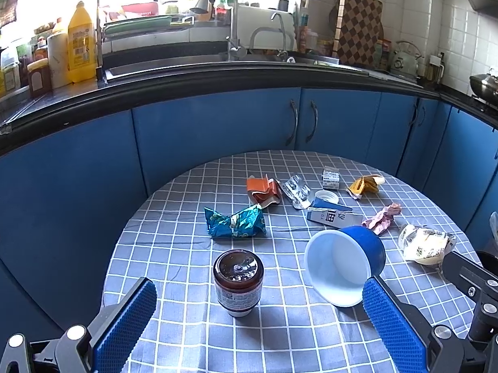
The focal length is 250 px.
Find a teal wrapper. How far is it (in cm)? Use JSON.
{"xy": [247, 223], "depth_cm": 32.3}
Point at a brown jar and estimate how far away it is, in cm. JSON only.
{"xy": [238, 270], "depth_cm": 20.8}
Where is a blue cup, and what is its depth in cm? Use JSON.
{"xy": [340, 258], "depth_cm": 28.5}
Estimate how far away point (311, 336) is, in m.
0.23
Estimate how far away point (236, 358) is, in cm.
20.7
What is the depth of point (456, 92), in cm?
123.9
